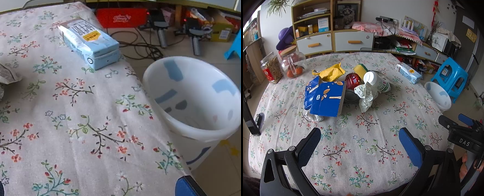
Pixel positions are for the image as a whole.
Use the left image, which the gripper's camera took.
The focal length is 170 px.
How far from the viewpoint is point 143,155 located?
0.218 metres

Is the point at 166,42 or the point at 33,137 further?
the point at 166,42

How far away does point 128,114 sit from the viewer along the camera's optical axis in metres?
0.261

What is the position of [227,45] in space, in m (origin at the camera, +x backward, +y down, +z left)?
(-1.241, -0.406, -0.817)

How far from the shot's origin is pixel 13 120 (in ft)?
0.740

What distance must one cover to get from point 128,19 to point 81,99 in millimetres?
929

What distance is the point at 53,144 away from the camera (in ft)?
0.694

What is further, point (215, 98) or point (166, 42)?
point (166, 42)

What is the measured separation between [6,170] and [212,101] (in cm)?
43.0

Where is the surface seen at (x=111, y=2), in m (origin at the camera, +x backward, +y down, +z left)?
(-0.979, -0.540, 0.030)

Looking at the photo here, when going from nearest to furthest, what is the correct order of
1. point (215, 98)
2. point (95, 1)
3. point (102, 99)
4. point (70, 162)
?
point (70, 162)
point (102, 99)
point (215, 98)
point (95, 1)

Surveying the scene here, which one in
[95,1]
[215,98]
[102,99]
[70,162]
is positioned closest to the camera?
[70,162]

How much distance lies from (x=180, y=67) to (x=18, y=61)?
34.2cm

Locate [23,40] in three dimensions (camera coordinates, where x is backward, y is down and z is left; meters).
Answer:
(-0.368, -0.135, 0.210)

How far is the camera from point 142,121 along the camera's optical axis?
0.837 feet

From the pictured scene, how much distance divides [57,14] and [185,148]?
0.438 metres

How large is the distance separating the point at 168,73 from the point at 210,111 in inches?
5.58

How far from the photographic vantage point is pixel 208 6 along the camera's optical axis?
3.572 feet

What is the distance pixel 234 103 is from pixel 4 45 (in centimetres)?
50.5

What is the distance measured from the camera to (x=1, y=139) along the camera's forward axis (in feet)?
0.668

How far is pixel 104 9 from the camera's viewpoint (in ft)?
3.232

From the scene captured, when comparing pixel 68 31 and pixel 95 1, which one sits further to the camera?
pixel 95 1

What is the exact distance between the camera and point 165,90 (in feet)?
1.446
